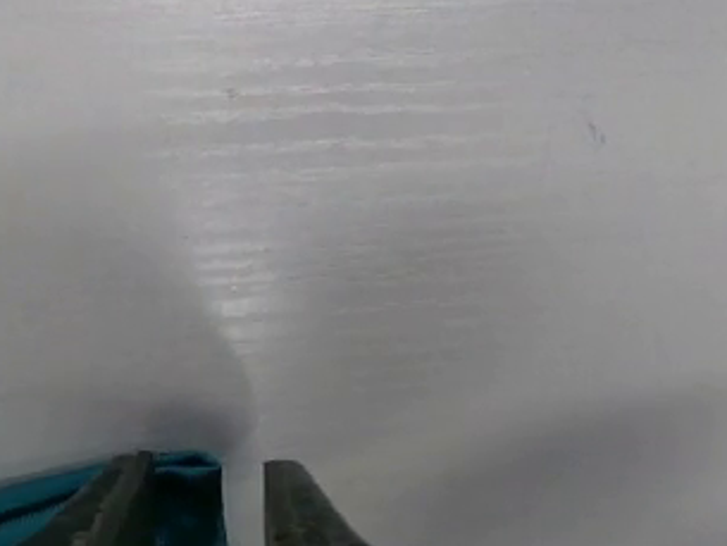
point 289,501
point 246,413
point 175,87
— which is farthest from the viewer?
point 246,413

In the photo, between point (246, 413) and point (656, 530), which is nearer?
point (246, 413)

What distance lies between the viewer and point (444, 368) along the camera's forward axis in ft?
0.553

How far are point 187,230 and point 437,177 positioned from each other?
4.2 centimetres

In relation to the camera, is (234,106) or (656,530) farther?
(656,530)

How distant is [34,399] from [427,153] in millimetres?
74

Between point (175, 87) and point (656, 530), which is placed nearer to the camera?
point (175, 87)

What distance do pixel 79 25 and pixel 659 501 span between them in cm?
14.6

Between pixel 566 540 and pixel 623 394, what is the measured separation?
0.108 feet

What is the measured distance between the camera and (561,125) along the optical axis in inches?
6.33

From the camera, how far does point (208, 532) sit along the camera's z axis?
0.155m

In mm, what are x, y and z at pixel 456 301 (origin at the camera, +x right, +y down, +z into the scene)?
(16, 5, 165)

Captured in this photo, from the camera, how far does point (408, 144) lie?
0.499 feet

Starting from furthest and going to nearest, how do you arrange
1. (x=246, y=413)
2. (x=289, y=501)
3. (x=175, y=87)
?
1. (x=246, y=413)
2. (x=175, y=87)
3. (x=289, y=501)

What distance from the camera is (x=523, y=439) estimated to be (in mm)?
180

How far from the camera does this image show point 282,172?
146mm

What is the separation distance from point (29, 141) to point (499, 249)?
79mm

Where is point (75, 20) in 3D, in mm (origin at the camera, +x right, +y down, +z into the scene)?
(-40, -35, 129)

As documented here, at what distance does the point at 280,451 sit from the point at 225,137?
5.6cm

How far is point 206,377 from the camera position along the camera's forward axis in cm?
15.3

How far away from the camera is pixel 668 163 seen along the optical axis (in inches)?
6.70

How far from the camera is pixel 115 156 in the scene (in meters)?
0.136

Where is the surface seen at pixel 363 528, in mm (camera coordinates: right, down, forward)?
(0, 48, 174)
